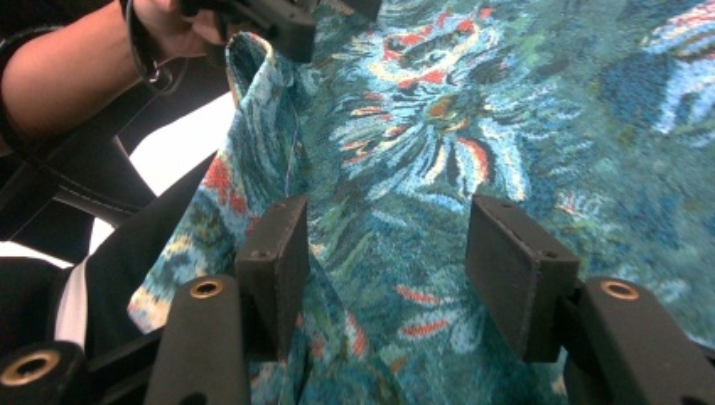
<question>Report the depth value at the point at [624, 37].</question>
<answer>About 13.8 centimetres.</answer>
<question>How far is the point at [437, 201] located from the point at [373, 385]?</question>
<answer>About 6.8 centimetres.</answer>
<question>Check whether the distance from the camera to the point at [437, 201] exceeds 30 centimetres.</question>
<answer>No.</answer>
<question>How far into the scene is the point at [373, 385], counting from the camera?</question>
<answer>About 11.4 centimetres.</answer>
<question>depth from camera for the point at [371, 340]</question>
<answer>About 12.2 centimetres.</answer>
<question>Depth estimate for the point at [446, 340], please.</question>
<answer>About 11.3 centimetres.</answer>
